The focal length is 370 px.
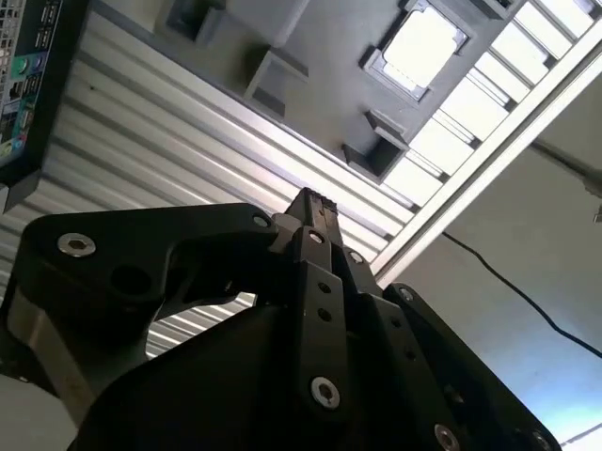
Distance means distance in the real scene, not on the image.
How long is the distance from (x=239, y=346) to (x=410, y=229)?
32.5 centimetres

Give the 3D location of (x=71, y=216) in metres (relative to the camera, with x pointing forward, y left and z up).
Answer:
(0.076, 0.047, 0.002)

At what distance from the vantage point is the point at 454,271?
4.848 feet

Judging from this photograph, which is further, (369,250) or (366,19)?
(369,250)

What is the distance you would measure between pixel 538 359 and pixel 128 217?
7.153 ft

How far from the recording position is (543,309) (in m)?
1.600

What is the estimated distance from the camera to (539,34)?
28.3 centimetres

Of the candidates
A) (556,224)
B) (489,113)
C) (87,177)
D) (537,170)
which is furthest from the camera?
(556,224)

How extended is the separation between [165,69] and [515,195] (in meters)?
1.323

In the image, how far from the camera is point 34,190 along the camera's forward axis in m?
0.321

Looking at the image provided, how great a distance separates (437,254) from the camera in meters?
1.432

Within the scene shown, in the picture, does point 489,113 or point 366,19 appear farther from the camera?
point 489,113

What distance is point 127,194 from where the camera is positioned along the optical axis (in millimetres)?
348

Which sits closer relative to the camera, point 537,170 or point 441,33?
point 441,33

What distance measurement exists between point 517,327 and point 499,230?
581 mm

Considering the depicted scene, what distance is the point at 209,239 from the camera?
0.303 feet

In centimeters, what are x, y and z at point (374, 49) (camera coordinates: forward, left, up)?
(28.0, -5.6, 13.3)

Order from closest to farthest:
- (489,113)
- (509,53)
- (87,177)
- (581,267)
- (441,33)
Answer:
1. (441,33)
2. (509,53)
3. (489,113)
4. (87,177)
5. (581,267)

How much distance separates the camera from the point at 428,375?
79mm

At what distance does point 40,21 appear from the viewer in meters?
0.240

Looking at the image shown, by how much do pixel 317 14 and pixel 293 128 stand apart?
0.283ft

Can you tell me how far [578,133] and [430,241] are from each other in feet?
3.275

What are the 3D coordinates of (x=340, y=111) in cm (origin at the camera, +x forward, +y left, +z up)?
(30.5, -3.3, 9.3)
